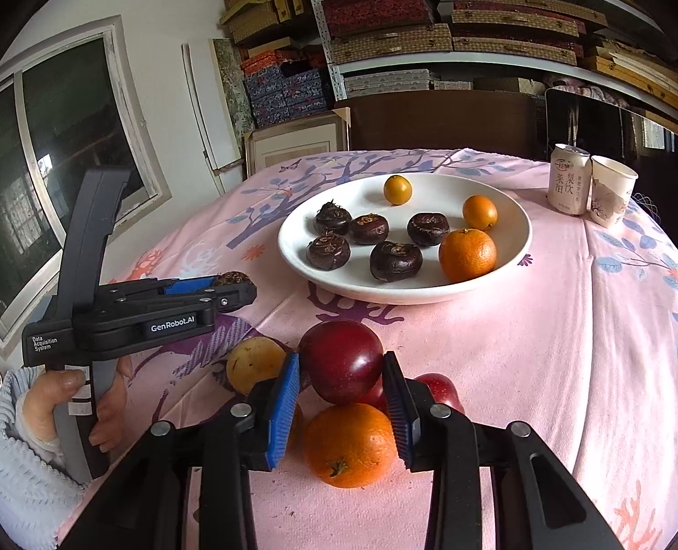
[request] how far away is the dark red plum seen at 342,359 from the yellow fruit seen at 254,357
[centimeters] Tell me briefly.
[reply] Approximately 7.6 centimetres.
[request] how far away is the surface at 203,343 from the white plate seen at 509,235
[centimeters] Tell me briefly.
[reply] Approximately 30.3 centimetres.
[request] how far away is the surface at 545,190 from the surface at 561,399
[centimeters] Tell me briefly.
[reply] Approximately 35.7 centimetres.
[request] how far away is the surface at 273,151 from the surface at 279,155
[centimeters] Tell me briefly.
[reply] Approximately 4.8 centimetres.
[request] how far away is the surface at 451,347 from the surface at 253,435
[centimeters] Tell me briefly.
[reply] Approximately 14.7 centimetres.
